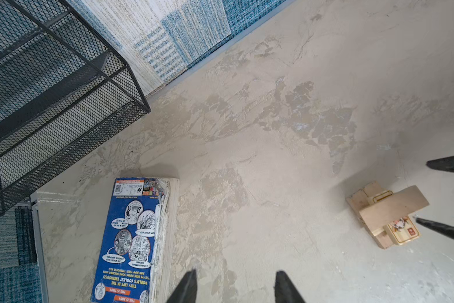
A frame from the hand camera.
1. Nudge the tower a little rightward in the picture: are the blue printed book and the tower then closer together or further apart?
further apart
2. Suppose someone rolled the tower directly at the blue printed book. Would it head toward the left or right of the photo?
left
